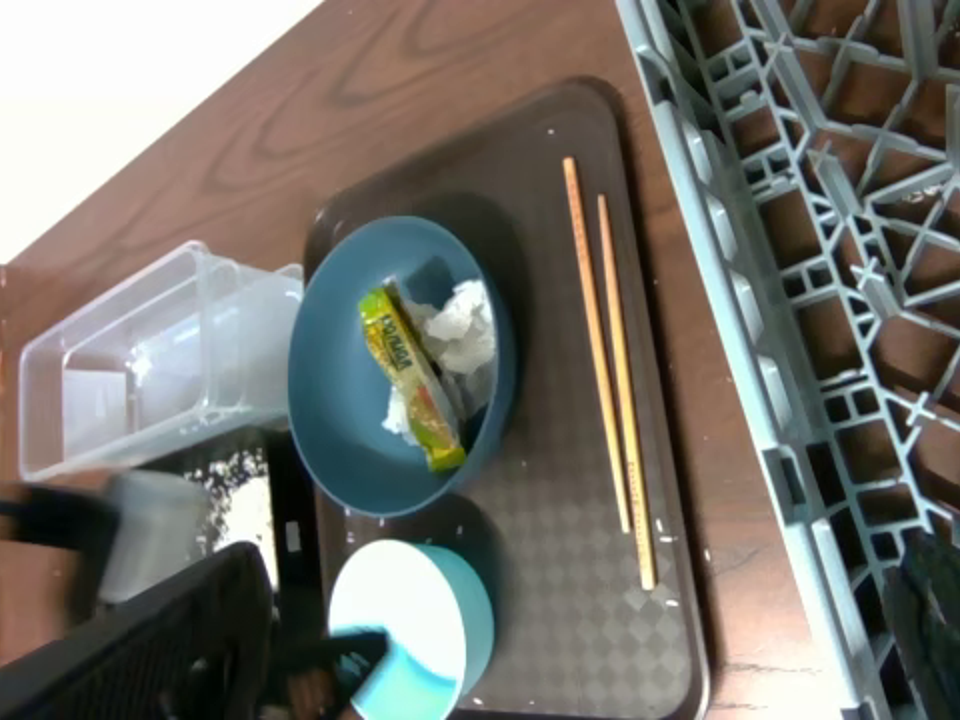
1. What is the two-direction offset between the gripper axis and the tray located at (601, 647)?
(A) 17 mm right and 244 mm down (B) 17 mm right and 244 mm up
(A)
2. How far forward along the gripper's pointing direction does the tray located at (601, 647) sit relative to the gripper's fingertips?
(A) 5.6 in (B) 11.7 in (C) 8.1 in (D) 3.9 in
(C)
